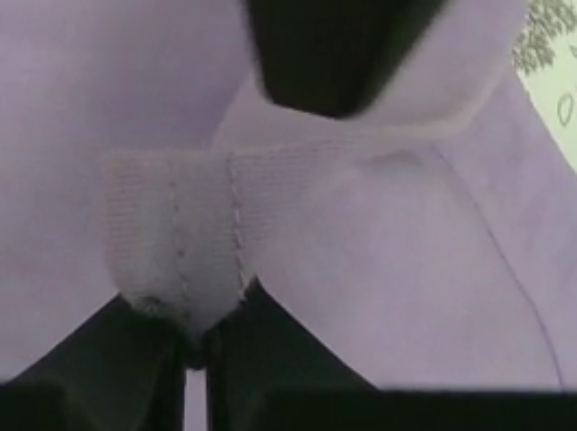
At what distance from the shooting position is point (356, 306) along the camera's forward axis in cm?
27.8

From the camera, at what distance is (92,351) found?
0.089m

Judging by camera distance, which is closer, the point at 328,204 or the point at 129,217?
the point at 129,217

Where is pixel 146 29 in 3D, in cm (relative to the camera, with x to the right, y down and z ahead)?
(-4.9, -6.5, 28.9)

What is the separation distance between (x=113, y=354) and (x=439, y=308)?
0.204 metres

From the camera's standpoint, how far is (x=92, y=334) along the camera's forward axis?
94mm

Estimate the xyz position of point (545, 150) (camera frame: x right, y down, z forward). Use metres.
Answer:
(0.086, -0.022, 0.296)

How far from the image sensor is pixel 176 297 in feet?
0.333

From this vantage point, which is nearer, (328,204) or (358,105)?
(358,105)

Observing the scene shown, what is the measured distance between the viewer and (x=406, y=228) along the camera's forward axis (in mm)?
282

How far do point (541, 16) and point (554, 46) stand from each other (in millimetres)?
12

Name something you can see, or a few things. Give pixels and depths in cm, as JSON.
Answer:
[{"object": "t-shirt", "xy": [181, 228], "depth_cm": 10.0}]

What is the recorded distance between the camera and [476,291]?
283mm

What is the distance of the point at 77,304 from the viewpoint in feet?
0.912

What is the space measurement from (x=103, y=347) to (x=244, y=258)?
0.068 feet

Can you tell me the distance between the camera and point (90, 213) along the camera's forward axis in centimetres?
28.2

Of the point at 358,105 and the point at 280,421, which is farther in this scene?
the point at 358,105

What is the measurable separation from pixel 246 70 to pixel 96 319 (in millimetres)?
204
